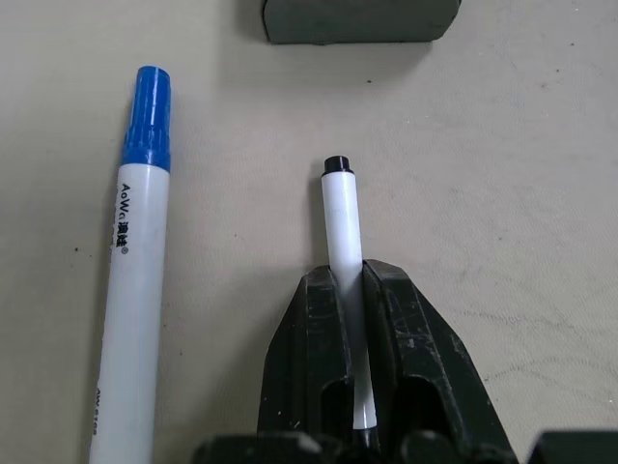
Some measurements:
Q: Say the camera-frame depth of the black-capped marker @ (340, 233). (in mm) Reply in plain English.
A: Seen from the camera, the black-capped marker @ (340, 233) lies at a depth of 100 millimeters.
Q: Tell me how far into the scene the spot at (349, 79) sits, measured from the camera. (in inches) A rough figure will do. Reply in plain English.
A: Seen from the camera, the spot at (349, 79) lies at a depth of 5 inches.
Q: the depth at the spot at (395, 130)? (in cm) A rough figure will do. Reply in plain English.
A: The depth of the spot at (395, 130) is 12 centimeters.
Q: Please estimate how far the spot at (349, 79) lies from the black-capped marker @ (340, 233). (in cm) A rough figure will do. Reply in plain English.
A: In the real scene, the spot at (349, 79) and the black-capped marker @ (340, 233) are separated by 6 centimeters, point to point.
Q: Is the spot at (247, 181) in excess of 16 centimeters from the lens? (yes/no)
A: No.
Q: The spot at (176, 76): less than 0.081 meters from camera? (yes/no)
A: No.
